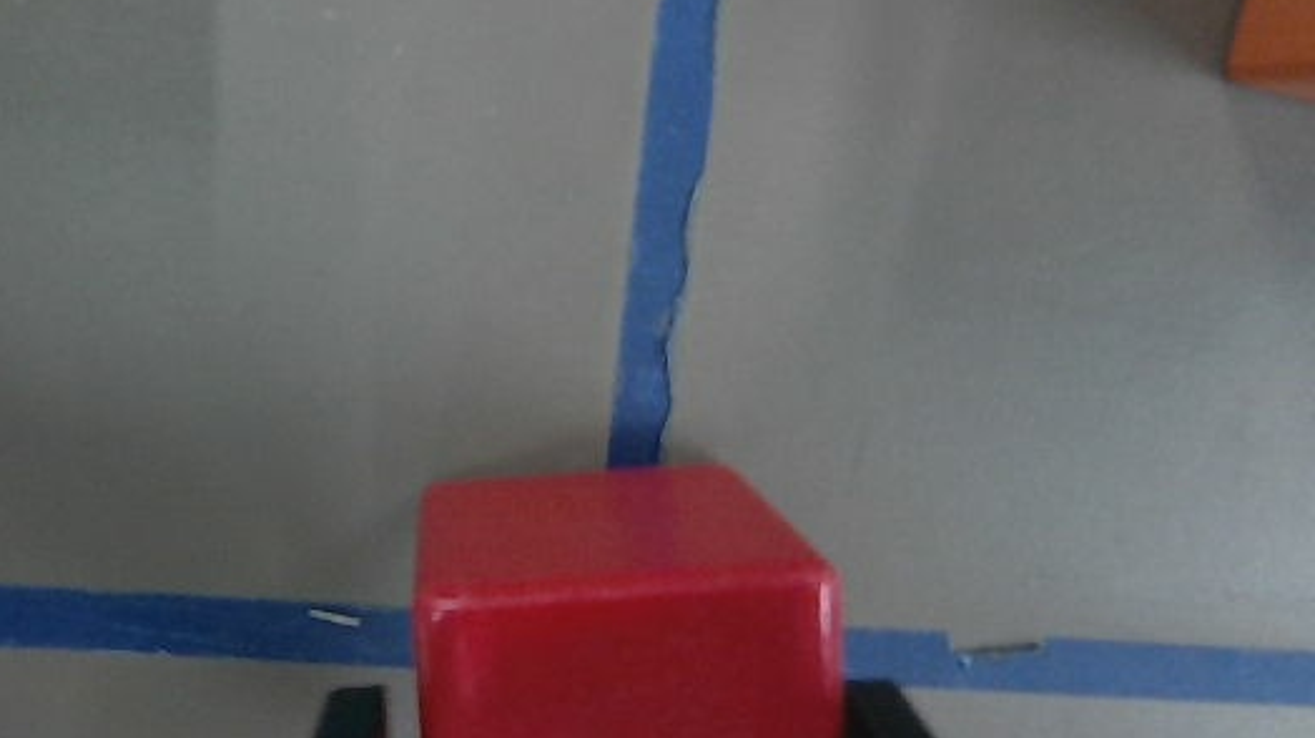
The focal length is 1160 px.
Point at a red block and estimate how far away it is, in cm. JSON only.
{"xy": [631, 628], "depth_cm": 13.4}
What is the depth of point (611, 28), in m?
0.170
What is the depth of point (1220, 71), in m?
0.179
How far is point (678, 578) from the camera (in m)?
0.135
